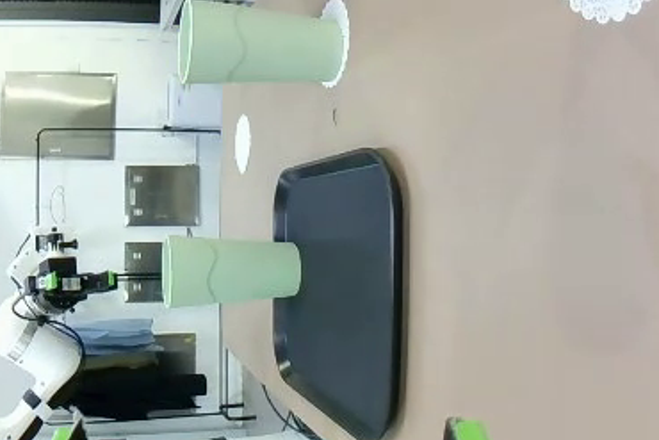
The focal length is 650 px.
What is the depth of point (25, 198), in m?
4.186
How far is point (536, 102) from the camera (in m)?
0.349
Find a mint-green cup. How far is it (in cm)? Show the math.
Position in the image: (205, 269)
Opposite edges: (231, 241), (231, 301)
Span in pixels = 301 - 241 = 60 px
Actual span ≈ 7.0 cm
Distance = focal length × actual span / span in pixels = 650 × 7.0 / 60 = 75.8 cm
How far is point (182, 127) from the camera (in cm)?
442.5
